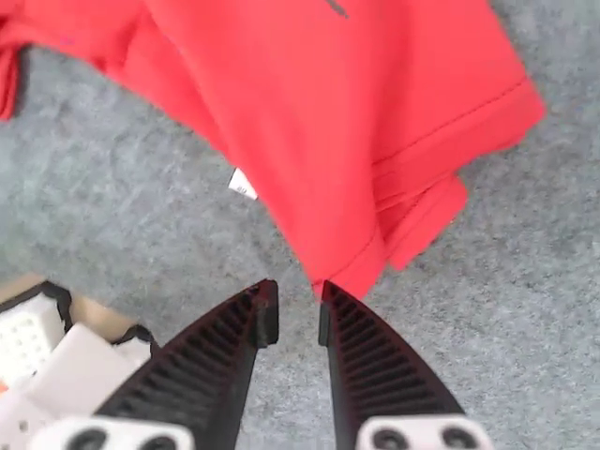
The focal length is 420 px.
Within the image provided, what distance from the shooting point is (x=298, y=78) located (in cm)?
15.8

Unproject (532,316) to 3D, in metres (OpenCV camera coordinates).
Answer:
(0.119, 0.049, 0.227)

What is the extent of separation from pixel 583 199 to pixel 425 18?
112 mm

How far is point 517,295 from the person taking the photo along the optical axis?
0.726 ft

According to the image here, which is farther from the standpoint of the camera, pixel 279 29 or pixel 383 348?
pixel 279 29

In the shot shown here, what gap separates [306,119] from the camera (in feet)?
0.530

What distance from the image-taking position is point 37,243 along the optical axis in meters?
0.221

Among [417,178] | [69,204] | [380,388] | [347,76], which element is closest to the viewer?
[380,388]

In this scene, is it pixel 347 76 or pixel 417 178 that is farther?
pixel 417 178

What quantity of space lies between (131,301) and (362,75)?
6.77 inches

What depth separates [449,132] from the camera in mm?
165

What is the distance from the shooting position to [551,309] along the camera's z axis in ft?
0.736

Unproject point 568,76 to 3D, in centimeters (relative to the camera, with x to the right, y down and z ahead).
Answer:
(10.6, -6.1, 17.2)

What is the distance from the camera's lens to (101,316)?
0.807 ft

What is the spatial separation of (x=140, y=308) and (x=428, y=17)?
0.202 m

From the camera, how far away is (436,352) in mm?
241

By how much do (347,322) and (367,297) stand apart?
11.5 cm
